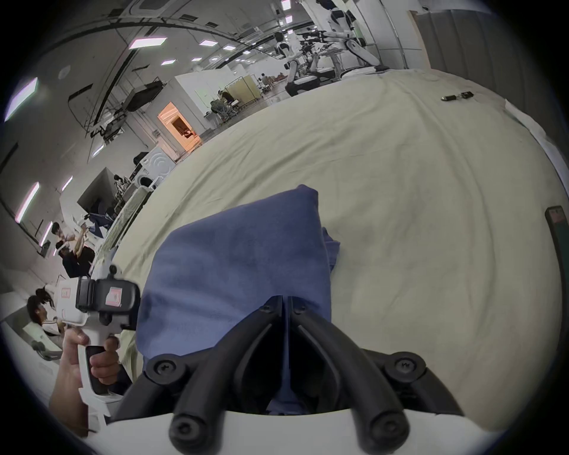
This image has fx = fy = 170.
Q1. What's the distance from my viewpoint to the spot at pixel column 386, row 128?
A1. 7.8 in

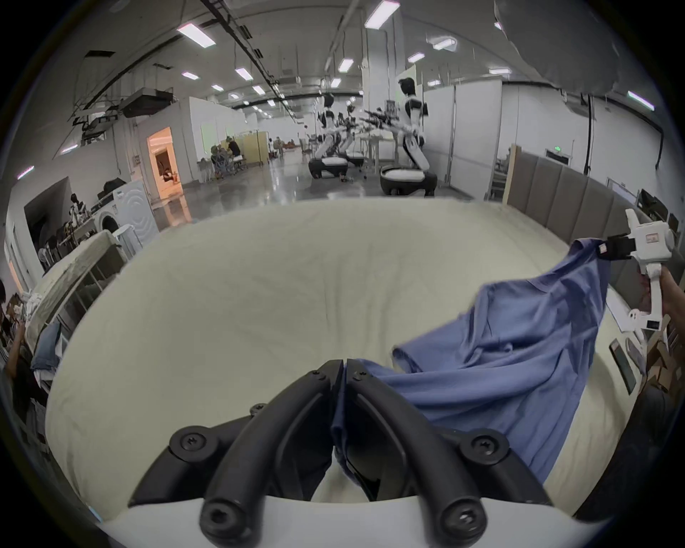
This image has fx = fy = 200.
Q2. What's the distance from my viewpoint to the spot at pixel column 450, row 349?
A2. 9.8 in

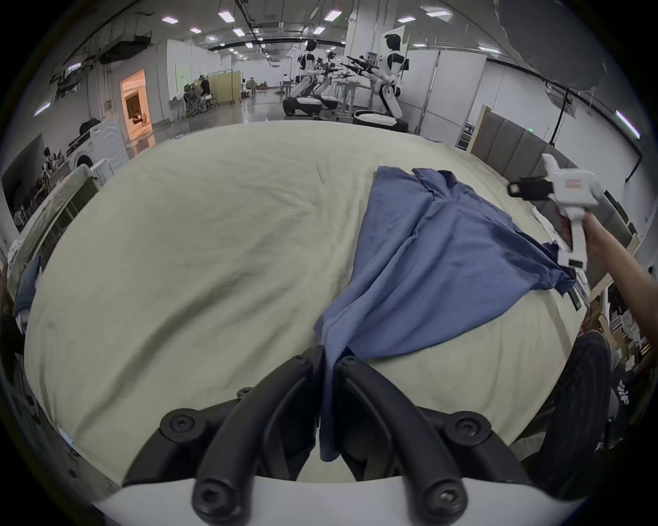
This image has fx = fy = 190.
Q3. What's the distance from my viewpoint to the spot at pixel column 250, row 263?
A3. 8.3 in

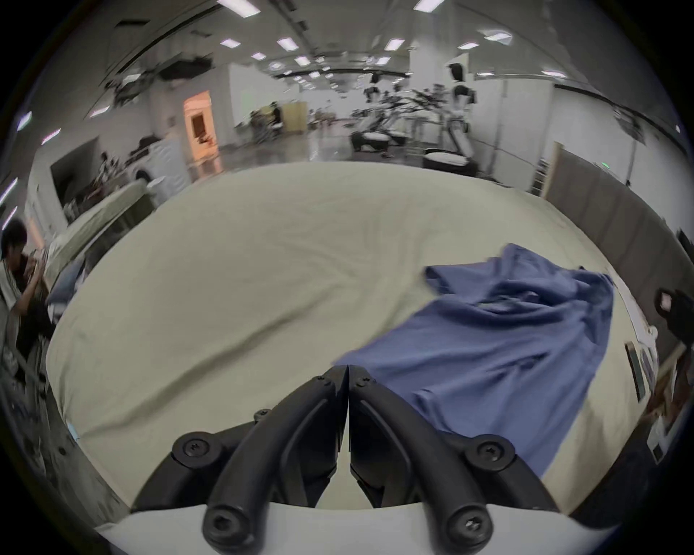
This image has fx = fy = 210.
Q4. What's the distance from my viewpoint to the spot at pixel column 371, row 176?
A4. 26.2 in

